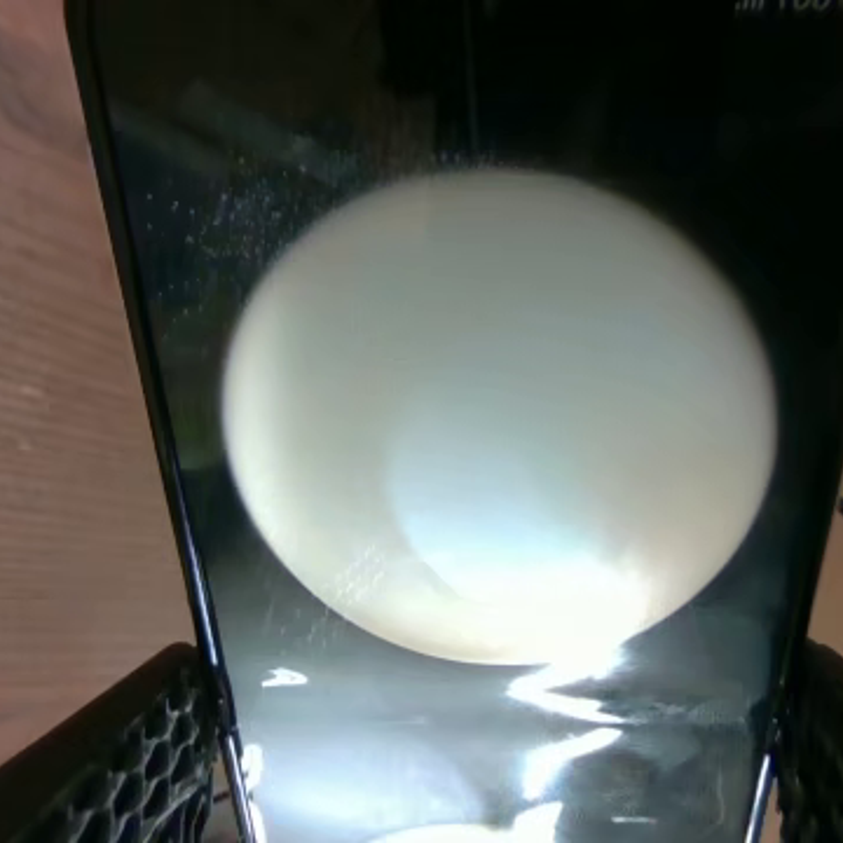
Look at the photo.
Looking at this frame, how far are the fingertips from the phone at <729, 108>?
7.1 cm
